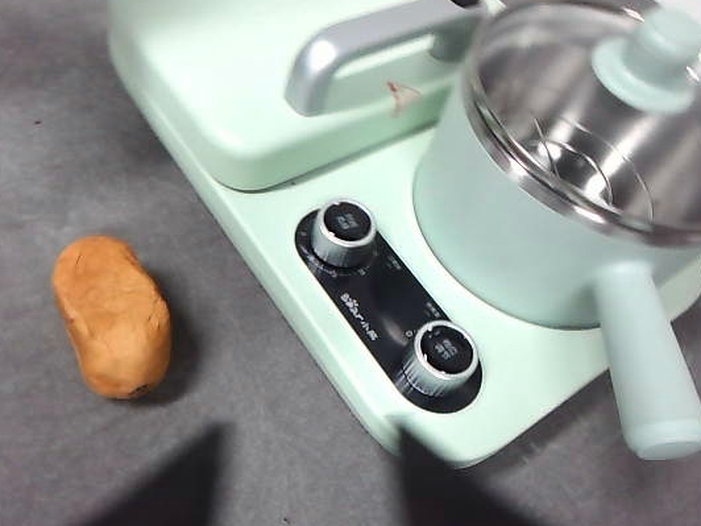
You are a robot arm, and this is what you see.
If the photo were rotated 180 degrees, which side would the potato end up on, right or left?

right

Between the steamer and the potato, which would max() with key set to pixel x return, the potato or the steamer?

the steamer

If this photo were rotated a quarter turn anticlockwise, which part would the steamer end up in, bottom or top?

top

Once the picture is rotated 180 degrees, which would have the smaller top-origin y pixel value, the steamer or the potato?

the potato

